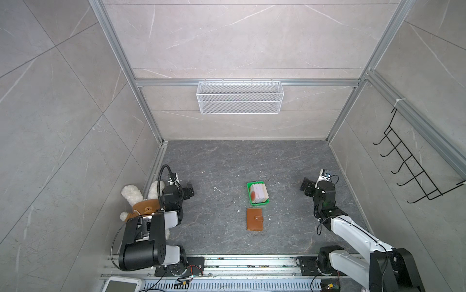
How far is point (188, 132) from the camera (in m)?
1.214
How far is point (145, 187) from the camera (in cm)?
105.8
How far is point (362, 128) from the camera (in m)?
0.962
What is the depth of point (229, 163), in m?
1.105
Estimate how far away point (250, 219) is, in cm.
87.4
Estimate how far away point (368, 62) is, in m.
0.871
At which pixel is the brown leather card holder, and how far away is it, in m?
(254, 218), 0.864 m
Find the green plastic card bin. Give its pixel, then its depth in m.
(248, 184), 0.968 m
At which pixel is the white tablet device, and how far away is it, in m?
(116, 283), 0.665 m
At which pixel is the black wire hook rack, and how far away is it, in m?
(431, 191), 0.590 m
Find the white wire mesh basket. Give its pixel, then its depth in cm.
(210, 101), 95.5 cm
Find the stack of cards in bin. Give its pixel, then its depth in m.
(258, 192), 0.922 m
